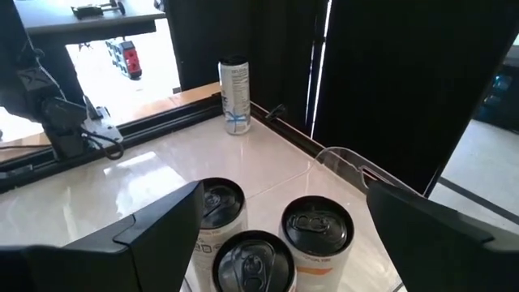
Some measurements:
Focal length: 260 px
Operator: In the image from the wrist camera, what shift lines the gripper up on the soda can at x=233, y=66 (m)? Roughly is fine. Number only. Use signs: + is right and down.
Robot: [-0.07, -0.02]
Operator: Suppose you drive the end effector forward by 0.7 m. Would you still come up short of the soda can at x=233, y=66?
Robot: no
